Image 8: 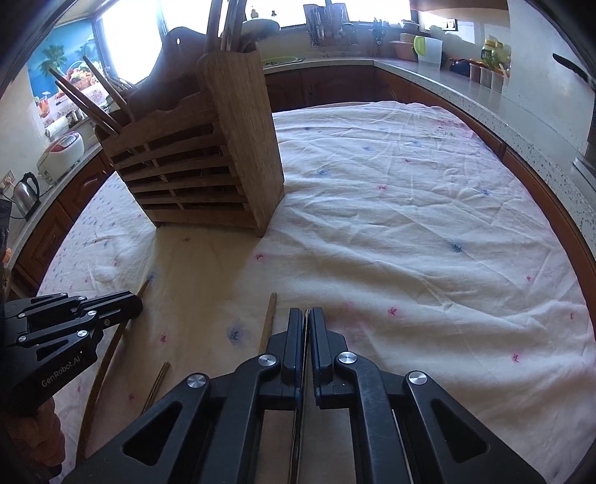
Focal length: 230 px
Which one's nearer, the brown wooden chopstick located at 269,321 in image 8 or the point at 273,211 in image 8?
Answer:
That would be the brown wooden chopstick located at 269,321 in image 8.
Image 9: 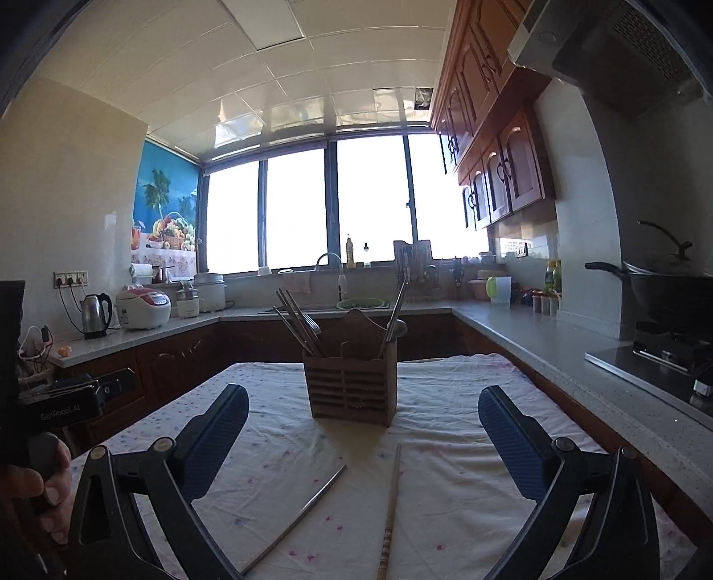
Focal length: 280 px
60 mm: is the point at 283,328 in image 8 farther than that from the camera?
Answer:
Yes
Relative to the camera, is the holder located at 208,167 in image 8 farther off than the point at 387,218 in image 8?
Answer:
No
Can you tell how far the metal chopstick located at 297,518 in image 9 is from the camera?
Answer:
Roughly 215 mm from the viewpoint.
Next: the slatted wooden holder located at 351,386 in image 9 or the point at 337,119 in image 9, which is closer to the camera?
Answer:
The slatted wooden holder located at 351,386 in image 9 is closer to the camera.
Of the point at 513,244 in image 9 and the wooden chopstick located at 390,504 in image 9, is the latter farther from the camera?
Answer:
No
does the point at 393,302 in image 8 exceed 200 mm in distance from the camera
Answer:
No
